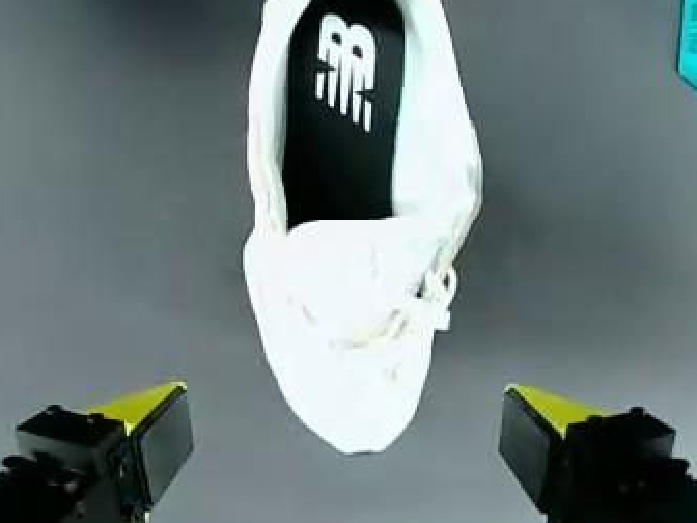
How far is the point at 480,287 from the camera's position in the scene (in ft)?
0.953

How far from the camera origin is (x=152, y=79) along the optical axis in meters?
0.229

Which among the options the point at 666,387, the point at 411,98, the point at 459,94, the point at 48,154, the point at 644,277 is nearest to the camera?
the point at 459,94

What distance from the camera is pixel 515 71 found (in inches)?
9.91

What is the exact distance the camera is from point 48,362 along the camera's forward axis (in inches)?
10.72

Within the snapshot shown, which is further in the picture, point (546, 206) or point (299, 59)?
point (546, 206)

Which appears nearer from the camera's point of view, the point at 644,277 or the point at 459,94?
the point at 459,94

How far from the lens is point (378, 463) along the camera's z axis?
0.324m

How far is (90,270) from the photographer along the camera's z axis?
0.258 meters

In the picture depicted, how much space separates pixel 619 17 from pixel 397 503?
0.438m

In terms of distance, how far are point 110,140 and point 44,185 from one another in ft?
0.200

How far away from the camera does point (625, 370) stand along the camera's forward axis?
334 mm

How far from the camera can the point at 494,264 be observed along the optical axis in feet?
0.942

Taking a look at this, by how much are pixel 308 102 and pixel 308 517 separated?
0.331 m

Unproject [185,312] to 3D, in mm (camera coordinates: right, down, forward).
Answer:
(-107, 34, 272)

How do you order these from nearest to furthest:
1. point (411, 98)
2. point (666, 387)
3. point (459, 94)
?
point (459, 94) → point (411, 98) → point (666, 387)

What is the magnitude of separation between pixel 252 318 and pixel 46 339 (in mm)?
165

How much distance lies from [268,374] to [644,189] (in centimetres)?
31.9

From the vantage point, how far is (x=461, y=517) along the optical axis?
1.174ft

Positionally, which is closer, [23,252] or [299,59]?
[299,59]

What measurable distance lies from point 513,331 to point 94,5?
14.53 inches

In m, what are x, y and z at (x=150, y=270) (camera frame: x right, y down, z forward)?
(-0.128, 0.007, 0.262)

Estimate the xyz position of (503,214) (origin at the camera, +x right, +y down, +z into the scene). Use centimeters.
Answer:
(10.3, -3.0, 27.8)
